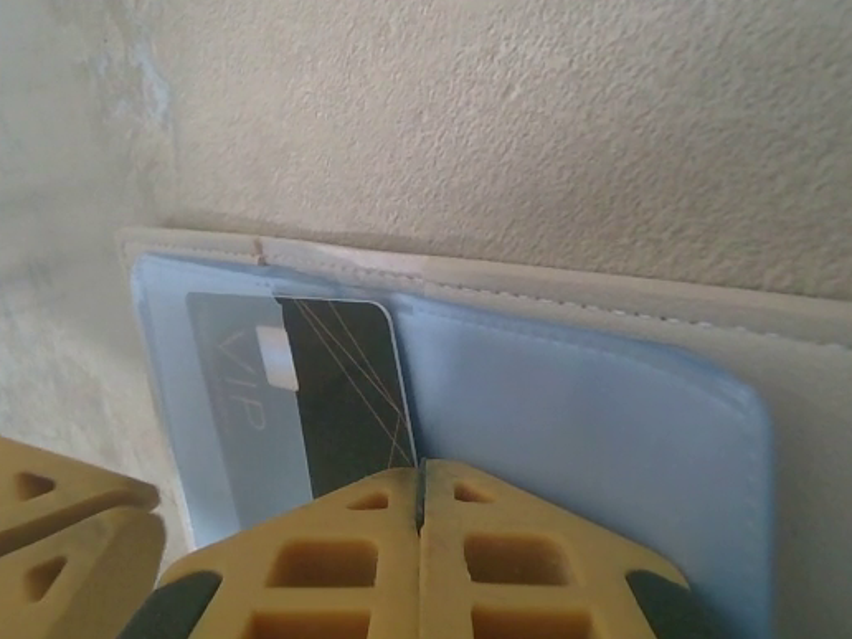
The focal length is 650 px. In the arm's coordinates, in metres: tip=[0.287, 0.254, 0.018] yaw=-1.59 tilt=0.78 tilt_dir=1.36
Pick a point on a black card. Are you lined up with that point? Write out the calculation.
Black card: pixel (342, 382)
Spot straight below the gripper: (459, 473)
Error right in the picture ≈ -0.018 m
Error up in the picture ≈ 0.012 m
Picture right, in the arm's axes = (cos(yaw), sin(yaw)) = (cos(-1.59), sin(-1.59)) = (-0.019, -1.000)
Picture up, in the arm's axes = (-sin(yaw), cos(yaw)) = (1.000, -0.019)
Move = error right * picture right + error up * picture up = -0.018 * (-0.019, -1.000) + 0.012 * (1.000, -0.019) = (0.012, 0.018) m
Target = tip + move = (0.287, 0.254) + (0.012, 0.018) = (0.299, 0.272) m
Length of the move = sqrt(0.012^2 + 0.018^2) = 0.022 m
Lined up (within 0.02 m)? 0.022 >= 0.02, so no
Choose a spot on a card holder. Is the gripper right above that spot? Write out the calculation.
Card holder: pixel (590, 431)
Spot straight below the gripper: (459, 473)
Error right in the picture ≈ 0.024 m
Error up in the picture ≈ 0.020 m
Picture right, in the arm's axes = (cos(yaw), sin(yaw)) = (cos(-1.59), sin(-1.59)) = (-0.019, -1.000)
Picture up, in the arm's axes = (-sin(yaw), cos(yaw)) = (1.000, -0.019)
Move = error right * picture right + error up * picture up = 0.024 * (-0.019, -1.000) + 0.020 * (1.000, -0.019) = (0.020, -0.024) m
Target = tip + move = (0.287, 0.254) + (0.020, -0.024) = (0.307, 0.230) m
Length of the move = sqrt(0.020^2 + (-0.024)^2) = 0.031 m
Lined up (within 0.02 m)? 0.031 >= 0.02, so no
